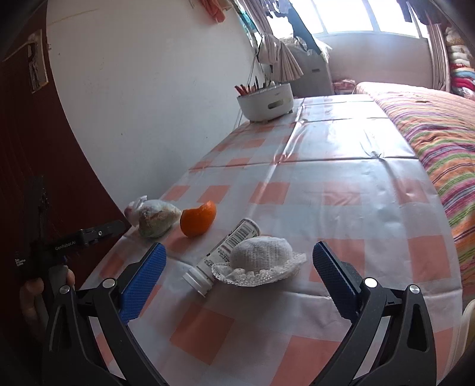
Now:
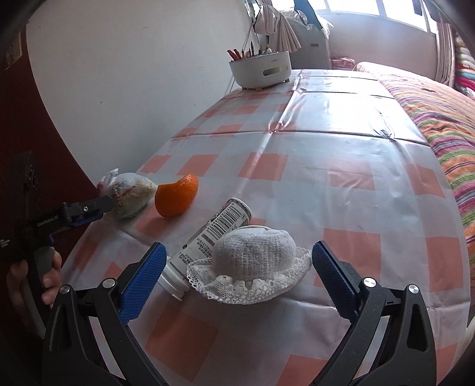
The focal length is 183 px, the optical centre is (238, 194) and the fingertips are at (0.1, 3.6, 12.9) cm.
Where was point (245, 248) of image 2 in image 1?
[254, 249]
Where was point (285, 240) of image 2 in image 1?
[282, 243]
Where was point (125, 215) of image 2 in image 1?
[152, 235]
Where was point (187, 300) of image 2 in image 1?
[209, 297]
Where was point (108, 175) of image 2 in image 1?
[138, 200]
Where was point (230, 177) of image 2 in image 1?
[242, 203]
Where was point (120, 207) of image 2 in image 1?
[148, 228]
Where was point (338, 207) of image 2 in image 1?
[329, 222]
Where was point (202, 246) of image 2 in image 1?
[222, 254]
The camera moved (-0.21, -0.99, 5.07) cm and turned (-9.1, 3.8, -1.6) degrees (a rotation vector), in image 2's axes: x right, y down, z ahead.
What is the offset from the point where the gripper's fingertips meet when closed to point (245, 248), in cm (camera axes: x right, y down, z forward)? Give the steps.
Match in image 1: (254, 249)
Lens distortion: small
With the camera's turn undone = (254, 249) rotated by (9.1, -3.8, 1.6) degrees = (240, 219)
Shift in y = 219 − 248 = -29 px
Pixels from centre = 219 − 194 = 25 px
Depth = (focal length × move down − pixels from centre × move ahead) ÷ shift = (183 × (-0.99) − 25 × 5.07) ÷ (-29) = (-181.17 − 126.75) ÷ (-29) = -307.92 ÷ (-29) = 10.6 cm
Right of the camera = (x − centre x) × depth ÷ focal length = (245 − 238) × 10.6 ÷ 183 = 0.4 cm
Down from the camera = (y − centre y) × depth ÷ focal length = (248 − 194) × 10.6 ÷ 183 = 3.1 cm
Offset = (right, down, depth) − fingertips = (0.4, 3.1, 10.6) − (0.1, 3.6, 12.9) = (0.3, -0.5, -2.3) cm
If I closed now, would that point be between the fingertips? yes
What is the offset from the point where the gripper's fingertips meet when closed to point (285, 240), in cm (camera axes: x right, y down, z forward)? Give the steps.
Match in image 1: (282, 243)
Lens distortion: small
With the camera's turn undone = (282, 243) rotated by (9.1, -3.8, 1.6) degrees = (267, 213)
Shift in y = 213 − 240 = -27 px
Pixels from centre = 213 − 194 = 19 px
Depth = (focal length × move down − pixels from centre × move ahead) ÷ shift = (183 × (-0.99) − 19 × 5.07) ÷ (-27) = (-181.17 − 96.33) ÷ (-27) = -277.5 ÷ (-27) = 10.3 cm
Right of the camera ≈ 2.8 cm
Down from the camera ≈ 2.7 cm
Offset = (right, down, depth) − fingertips = (2.8, 2.7, 10.3) − (0.1, 3.6, 12.9) = (2.7, -0.9, -2.6) cm
If I closed now, would that point be between the fingertips? maybe
